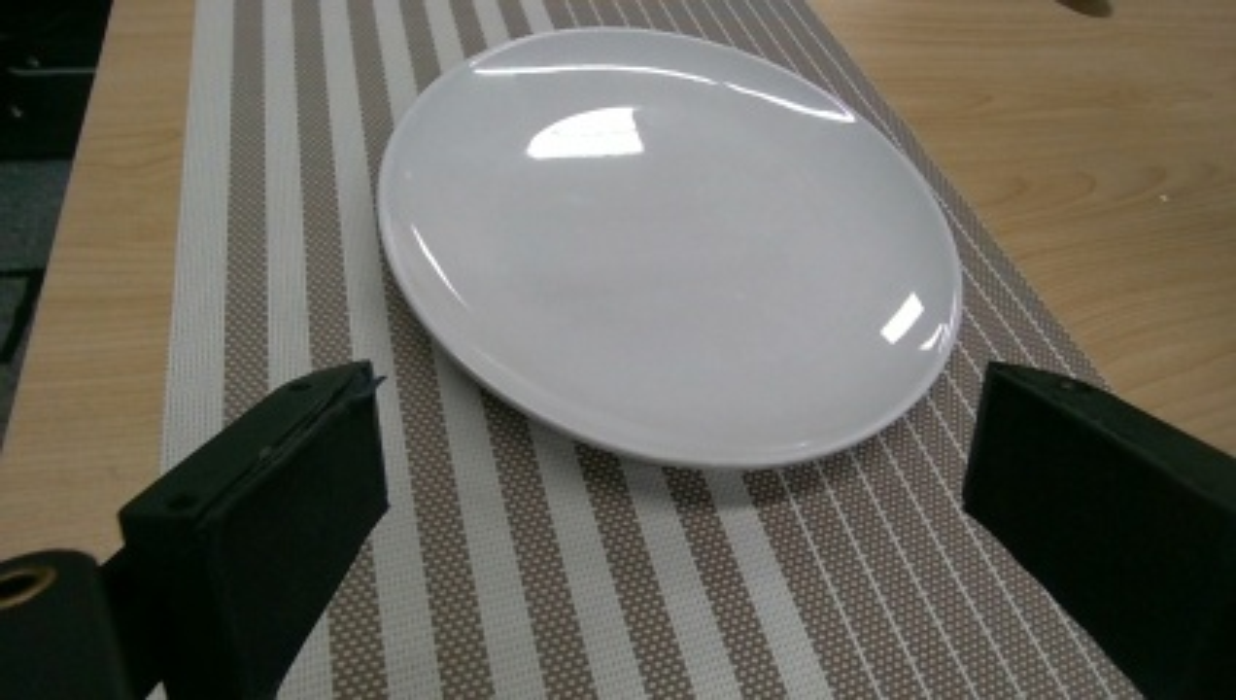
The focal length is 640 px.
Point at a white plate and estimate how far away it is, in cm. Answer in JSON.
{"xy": [666, 240], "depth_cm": 23.0}
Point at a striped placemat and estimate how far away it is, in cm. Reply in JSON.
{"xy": [569, 573], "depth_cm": 16.1}
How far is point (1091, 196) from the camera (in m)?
0.29
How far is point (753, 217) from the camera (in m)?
0.24
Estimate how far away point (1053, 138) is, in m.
0.32
